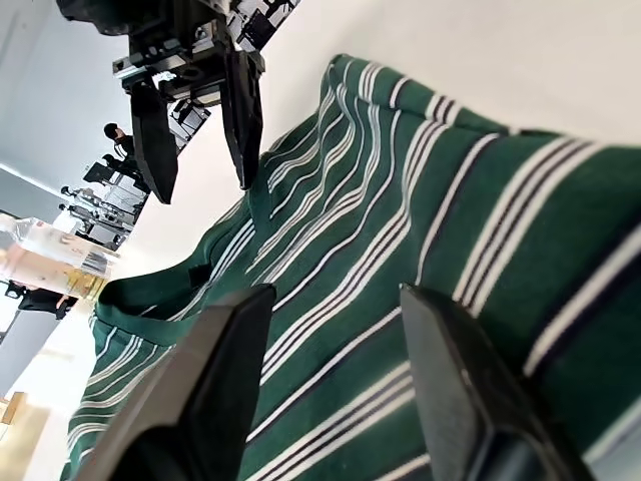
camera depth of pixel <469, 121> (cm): 12.7
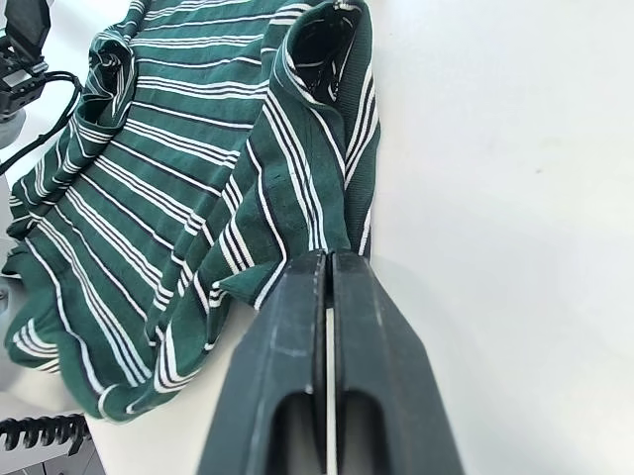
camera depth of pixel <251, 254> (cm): 13.8
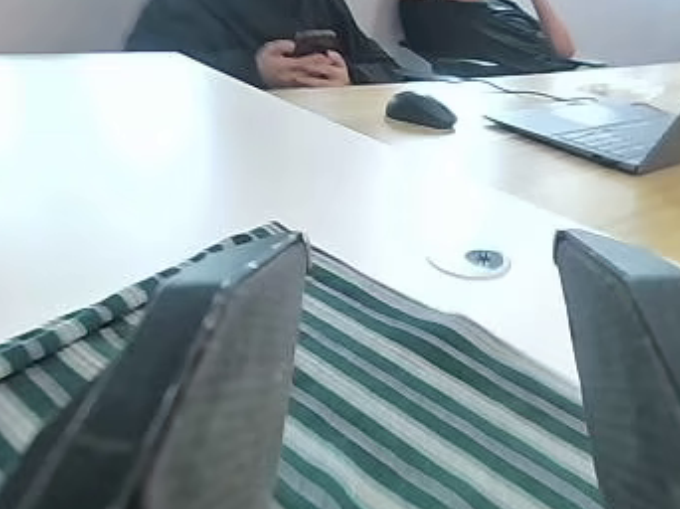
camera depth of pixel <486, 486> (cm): 21.6
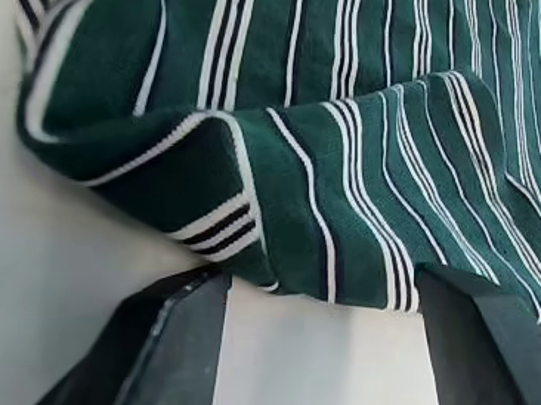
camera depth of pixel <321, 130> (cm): 11.8
